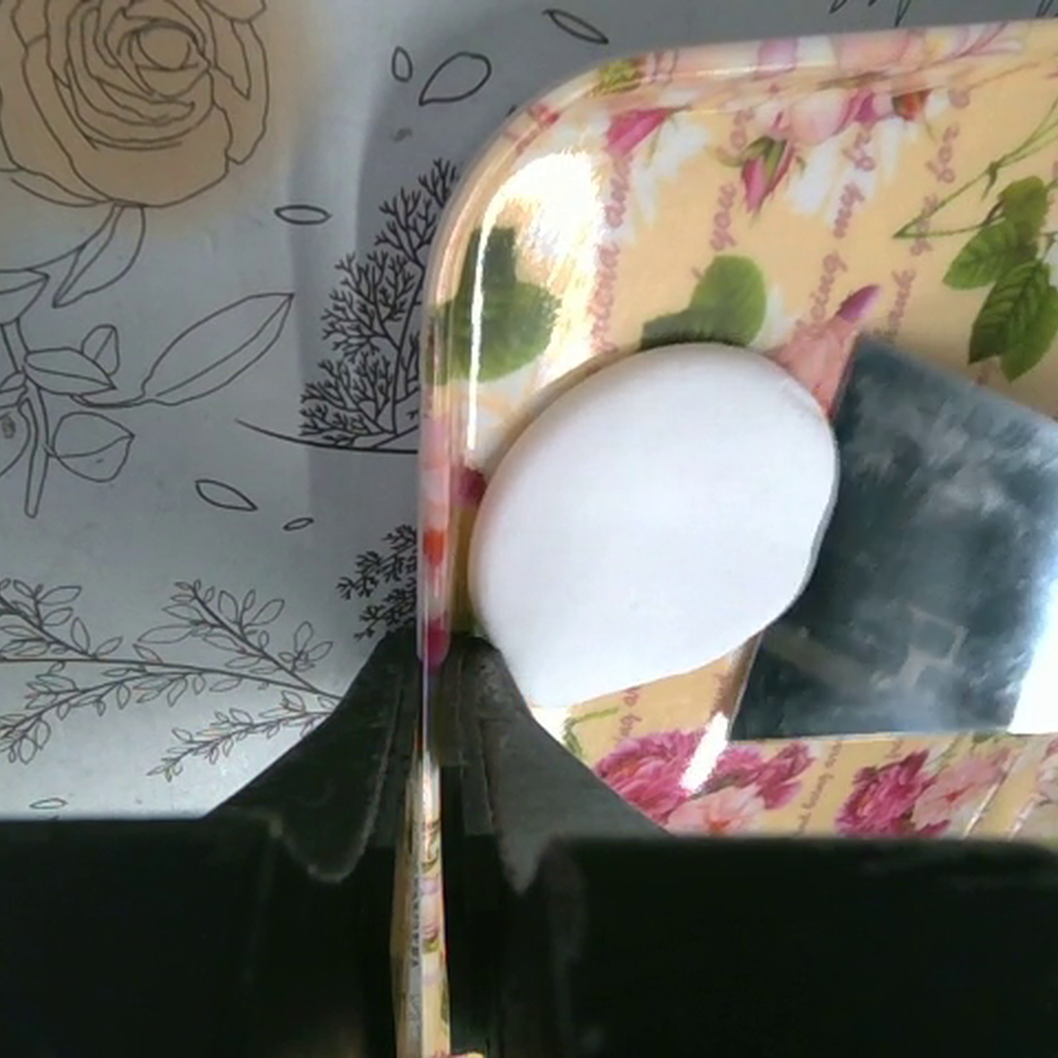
The real width of the white round dumpling wrapper is roughly 60 millimetres.
Between the white round dumpling wrapper and the metal spatula blade, the more distant from the lens is the metal spatula blade.
